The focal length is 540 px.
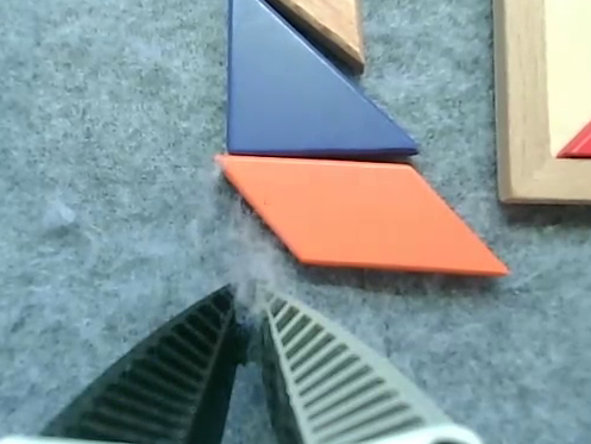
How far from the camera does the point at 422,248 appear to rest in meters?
0.125

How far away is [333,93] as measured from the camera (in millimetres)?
129

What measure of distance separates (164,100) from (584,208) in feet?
0.357

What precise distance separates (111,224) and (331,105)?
63 millimetres

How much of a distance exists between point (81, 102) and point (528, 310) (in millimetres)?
124

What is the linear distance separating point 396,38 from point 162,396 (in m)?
0.103

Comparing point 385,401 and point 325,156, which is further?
point 325,156

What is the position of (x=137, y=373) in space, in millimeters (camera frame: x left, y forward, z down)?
(28, 96, 27)

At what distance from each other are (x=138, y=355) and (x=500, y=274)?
8.1 cm

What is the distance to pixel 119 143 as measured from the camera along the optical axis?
5.46 inches

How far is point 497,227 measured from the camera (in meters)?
0.134

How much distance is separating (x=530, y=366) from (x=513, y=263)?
0.024 m

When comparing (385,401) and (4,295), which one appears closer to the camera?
(385,401)

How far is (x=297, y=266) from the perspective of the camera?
134 millimetres

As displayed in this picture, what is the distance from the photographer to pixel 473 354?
0.131m

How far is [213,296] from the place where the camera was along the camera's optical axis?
12.3 centimetres

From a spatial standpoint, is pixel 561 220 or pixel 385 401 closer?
pixel 385 401

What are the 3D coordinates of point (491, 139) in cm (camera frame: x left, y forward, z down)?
(-4.9, 13.6, -2.1)

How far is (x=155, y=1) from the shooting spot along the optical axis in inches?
5.59

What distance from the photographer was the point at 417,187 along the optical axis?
0.126 meters

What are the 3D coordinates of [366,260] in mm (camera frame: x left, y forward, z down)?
(-16, 125, 9)
